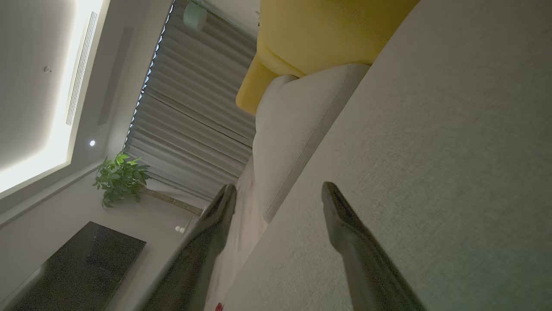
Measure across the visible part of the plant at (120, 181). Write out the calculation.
Real size ≈ 73.4 cm
Opposite edges: (108, 207), (130, 160)
Apparent size = sqrt((130 - 108)^2 + (207 - 160)^2) = 52 px
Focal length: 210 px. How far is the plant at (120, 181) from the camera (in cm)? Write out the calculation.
Distance = focal length * real size / apparent size = 210 * 73.4 / 52 = 296.4 cm
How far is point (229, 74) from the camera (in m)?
3.45
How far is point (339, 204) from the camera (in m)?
0.09
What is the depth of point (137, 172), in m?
3.17
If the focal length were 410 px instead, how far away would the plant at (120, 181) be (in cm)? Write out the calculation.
Distance = focal length * real size / apparent size = 410 * 73.4 / 52 = 578.7 cm
